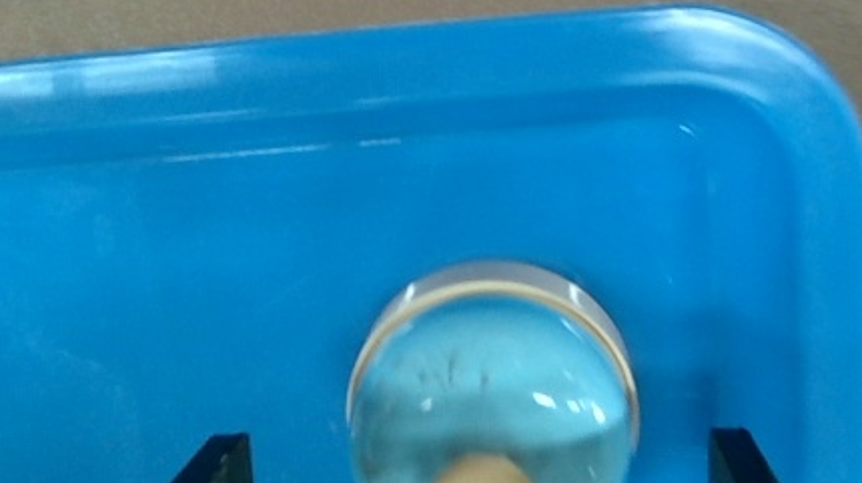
Q: How long is a straight line from the fingertips to the bell @ x=494, y=417? Measure in cm.
A: 2.2 cm from the fingertips.
